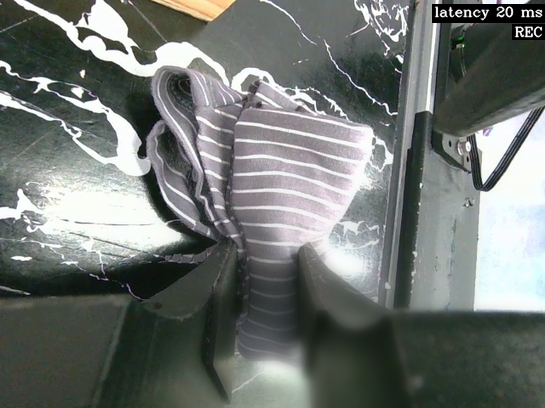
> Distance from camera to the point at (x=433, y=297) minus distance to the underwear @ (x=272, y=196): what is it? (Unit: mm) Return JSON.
{"answer_mm": 152}
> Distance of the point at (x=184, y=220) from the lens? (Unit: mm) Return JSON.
{"answer_mm": 132}
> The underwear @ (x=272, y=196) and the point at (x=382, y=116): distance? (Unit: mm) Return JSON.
{"answer_mm": 155}
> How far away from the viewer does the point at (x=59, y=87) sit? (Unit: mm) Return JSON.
{"answer_mm": 114}
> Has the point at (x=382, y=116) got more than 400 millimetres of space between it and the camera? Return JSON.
{"answer": false}
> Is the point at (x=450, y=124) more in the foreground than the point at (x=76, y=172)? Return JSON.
{"answer": true}
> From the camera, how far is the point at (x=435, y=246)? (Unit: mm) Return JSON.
{"answer_mm": 282}
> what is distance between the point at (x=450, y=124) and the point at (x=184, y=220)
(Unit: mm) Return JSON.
{"answer_mm": 98}
